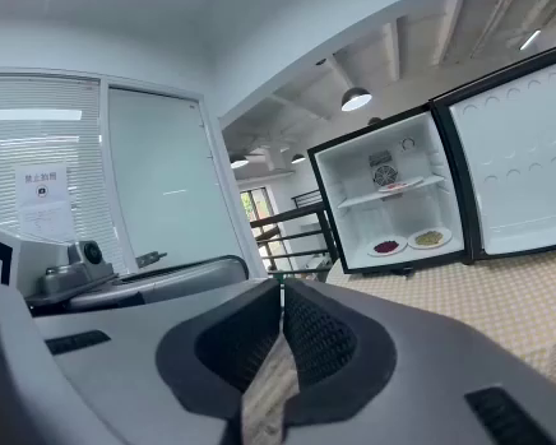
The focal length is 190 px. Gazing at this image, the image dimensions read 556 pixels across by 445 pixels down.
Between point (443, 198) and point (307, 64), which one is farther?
point (307, 64)

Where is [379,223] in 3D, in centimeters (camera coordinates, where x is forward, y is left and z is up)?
(74.5, -41.8, -1.5)

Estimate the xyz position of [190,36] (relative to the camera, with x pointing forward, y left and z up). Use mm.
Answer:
(1586, 1122, 2228)

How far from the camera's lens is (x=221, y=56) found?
5.354 ft

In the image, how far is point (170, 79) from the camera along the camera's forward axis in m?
1.397

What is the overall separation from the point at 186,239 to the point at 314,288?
150.1 centimetres

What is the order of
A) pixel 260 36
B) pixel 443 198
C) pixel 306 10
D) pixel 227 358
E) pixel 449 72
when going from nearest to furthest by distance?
pixel 227 358, pixel 443 198, pixel 306 10, pixel 260 36, pixel 449 72

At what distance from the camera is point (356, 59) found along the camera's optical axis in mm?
2861

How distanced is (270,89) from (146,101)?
1.130 meters

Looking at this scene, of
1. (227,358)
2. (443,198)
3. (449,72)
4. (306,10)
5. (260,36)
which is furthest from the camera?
(449,72)

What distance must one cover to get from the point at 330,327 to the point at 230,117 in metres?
2.179

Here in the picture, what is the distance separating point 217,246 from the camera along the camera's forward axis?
1608 millimetres

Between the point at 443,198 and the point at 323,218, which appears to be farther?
the point at 323,218

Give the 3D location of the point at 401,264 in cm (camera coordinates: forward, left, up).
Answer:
(55.1, -38.5, -14.4)

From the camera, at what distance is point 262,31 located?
1.287 metres

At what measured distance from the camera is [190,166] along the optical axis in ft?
5.021

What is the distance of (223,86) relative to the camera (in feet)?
5.561

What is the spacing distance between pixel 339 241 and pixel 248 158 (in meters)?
4.301

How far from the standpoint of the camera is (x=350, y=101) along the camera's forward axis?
2.371 m

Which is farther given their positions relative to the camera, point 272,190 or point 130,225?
point 272,190

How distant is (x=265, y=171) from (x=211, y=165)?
123.39 inches

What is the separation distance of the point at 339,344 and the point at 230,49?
8.076 ft

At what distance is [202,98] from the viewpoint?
5.387ft
